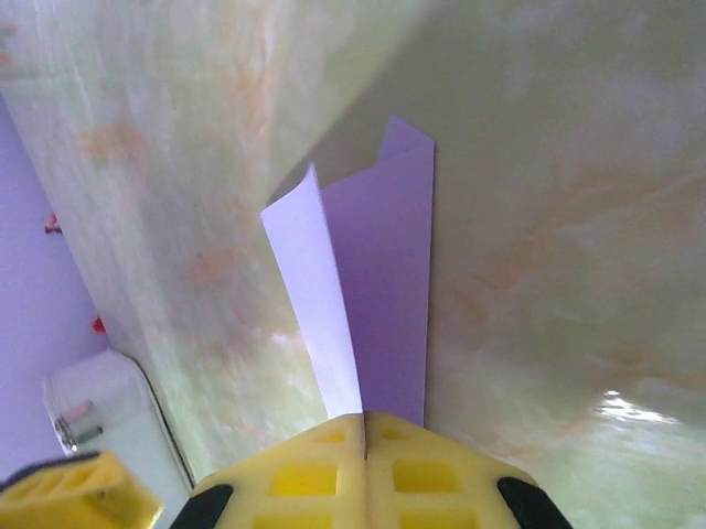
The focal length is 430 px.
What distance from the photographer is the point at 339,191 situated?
0.423 ft

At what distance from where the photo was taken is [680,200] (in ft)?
0.220

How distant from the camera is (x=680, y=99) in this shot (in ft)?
0.207

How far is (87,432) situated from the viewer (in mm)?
434

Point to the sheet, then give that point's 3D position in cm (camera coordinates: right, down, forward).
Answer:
[386,277], at (0.9, 0.4, 13.1)

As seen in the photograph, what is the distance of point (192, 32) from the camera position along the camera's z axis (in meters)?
0.158

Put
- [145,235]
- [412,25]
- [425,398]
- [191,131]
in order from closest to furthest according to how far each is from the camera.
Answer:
1. [412,25]
2. [425,398]
3. [191,131]
4. [145,235]

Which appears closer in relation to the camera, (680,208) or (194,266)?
(680,208)

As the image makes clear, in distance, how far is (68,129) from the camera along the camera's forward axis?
35.8 centimetres

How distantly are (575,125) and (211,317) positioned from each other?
0.727ft

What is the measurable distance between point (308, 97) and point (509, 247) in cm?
7.2

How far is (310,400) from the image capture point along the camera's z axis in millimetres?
190

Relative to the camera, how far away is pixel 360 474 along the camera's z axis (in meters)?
0.066

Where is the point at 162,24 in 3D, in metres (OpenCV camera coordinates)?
(-0.079, -0.099, 0.174)

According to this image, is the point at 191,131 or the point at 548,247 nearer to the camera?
the point at 548,247

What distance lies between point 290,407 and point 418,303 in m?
0.116

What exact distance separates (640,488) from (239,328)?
0.593 feet

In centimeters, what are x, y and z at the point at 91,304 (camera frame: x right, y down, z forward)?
(-42.1, 6.3, 67.6)
